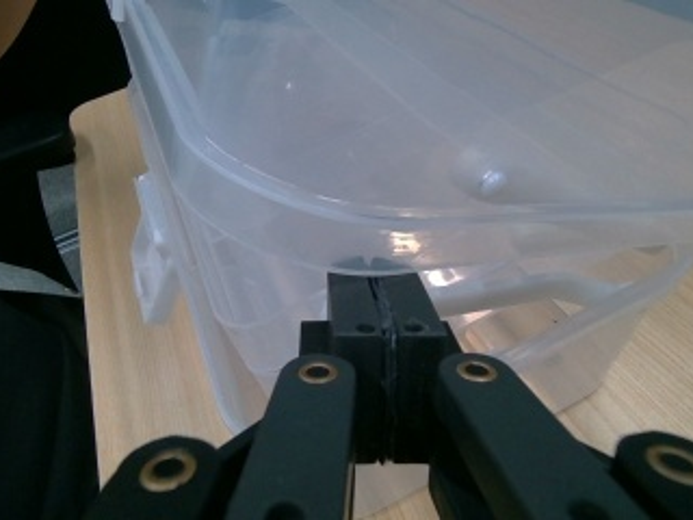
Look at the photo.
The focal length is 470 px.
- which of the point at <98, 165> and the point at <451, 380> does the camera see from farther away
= point at <98, 165>
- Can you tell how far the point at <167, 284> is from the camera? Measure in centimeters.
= 24.2
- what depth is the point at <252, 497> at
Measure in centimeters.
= 4.7
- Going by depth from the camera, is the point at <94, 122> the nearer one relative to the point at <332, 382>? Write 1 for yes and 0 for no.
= 0
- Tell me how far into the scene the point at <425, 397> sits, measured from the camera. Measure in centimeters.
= 8.0
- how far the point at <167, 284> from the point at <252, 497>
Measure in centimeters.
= 21.2
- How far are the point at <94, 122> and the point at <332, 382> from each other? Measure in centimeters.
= 56.3
